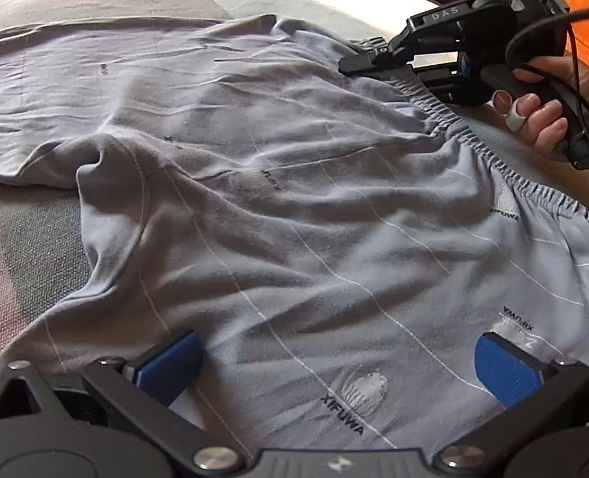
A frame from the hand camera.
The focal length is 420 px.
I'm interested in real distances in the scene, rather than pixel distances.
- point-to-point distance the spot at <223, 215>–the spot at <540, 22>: 25.9 cm
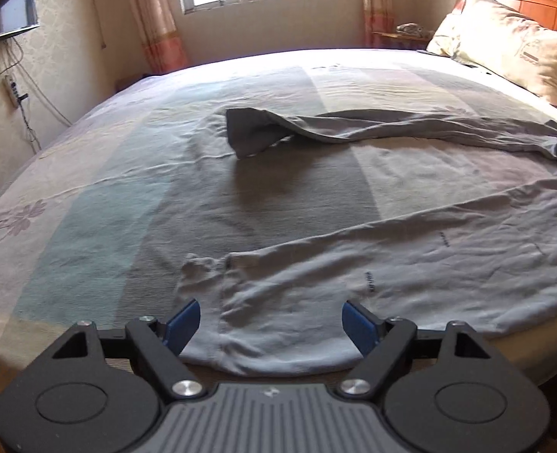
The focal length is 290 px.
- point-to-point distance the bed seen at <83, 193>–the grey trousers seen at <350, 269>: 41.4 cm
